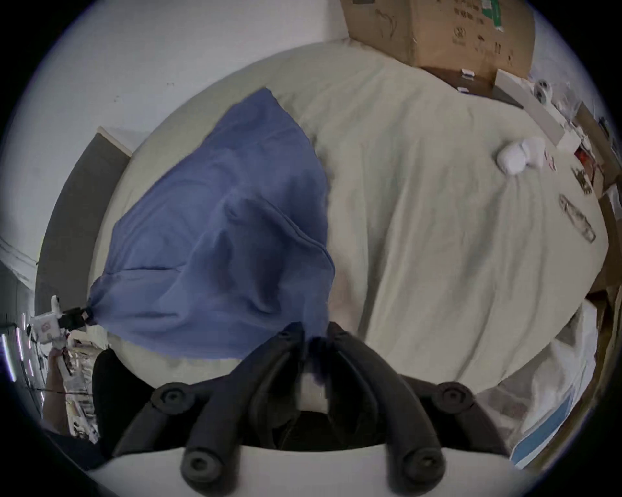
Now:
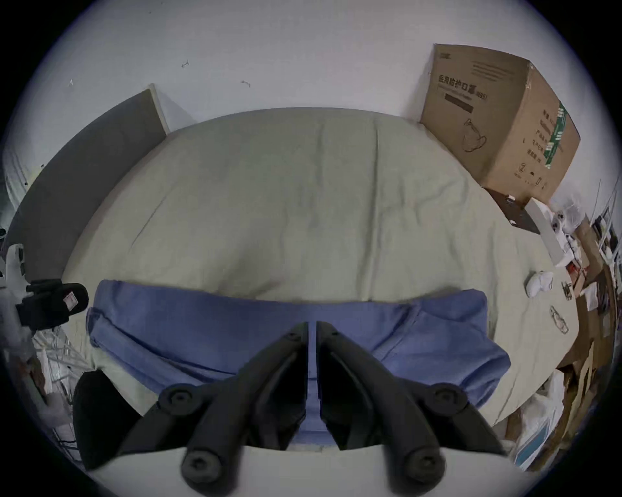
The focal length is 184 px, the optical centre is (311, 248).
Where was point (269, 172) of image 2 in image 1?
[179, 150]
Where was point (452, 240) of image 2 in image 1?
[329, 123]
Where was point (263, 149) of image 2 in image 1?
[181, 133]
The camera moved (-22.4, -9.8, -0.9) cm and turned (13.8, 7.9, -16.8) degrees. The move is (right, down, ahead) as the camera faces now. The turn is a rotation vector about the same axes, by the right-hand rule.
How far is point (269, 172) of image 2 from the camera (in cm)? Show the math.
Same point in image 1: (179, 150)
Lens distortion: too large to triangulate
Depth ≈ 38.3 cm
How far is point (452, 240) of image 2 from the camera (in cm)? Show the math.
Same point in image 1: (329, 123)
Lens distortion: too large to triangulate
Depth ≈ 27.5 cm
